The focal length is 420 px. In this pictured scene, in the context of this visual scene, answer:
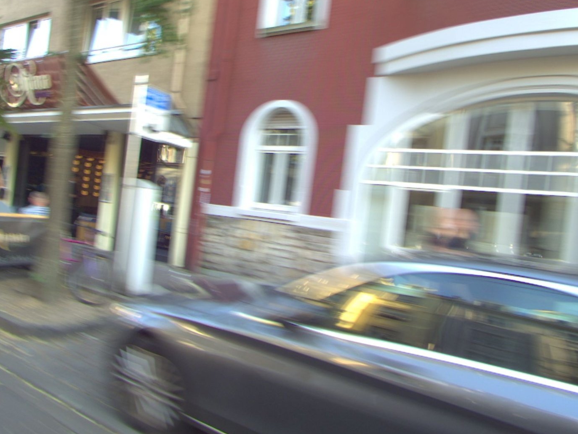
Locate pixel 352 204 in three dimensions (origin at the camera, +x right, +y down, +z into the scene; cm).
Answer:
(109, -21, 733)

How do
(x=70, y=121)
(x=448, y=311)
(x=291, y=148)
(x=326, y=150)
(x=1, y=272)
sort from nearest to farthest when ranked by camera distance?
(x=448, y=311)
(x=70, y=121)
(x=1, y=272)
(x=326, y=150)
(x=291, y=148)

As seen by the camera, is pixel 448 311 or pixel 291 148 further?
pixel 291 148

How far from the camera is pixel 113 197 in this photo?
33.6ft

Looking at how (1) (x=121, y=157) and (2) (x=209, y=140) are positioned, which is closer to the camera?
(2) (x=209, y=140)

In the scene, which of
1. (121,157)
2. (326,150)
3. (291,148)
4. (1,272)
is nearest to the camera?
(1,272)

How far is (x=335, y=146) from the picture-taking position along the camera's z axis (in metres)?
7.50

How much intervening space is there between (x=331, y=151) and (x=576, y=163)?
389 centimetres

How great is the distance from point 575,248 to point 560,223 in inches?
57.9

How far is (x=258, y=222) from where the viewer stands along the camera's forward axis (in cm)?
813

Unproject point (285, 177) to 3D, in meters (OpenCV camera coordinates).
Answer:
(-0.08, -0.81, 8.76)

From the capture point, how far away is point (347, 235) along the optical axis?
727 centimetres

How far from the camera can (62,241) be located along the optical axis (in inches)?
198

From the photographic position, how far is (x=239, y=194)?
27.6 feet

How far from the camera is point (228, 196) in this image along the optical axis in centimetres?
852

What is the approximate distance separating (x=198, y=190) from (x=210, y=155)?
790mm

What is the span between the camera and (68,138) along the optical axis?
495 centimetres

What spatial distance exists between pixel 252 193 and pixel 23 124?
6767mm

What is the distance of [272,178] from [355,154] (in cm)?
225

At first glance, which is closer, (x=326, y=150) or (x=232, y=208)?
(x=326, y=150)

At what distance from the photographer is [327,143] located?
7.57 metres

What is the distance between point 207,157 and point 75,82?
3783mm

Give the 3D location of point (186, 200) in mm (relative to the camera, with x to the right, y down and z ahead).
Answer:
(-2218, -351, 8877)
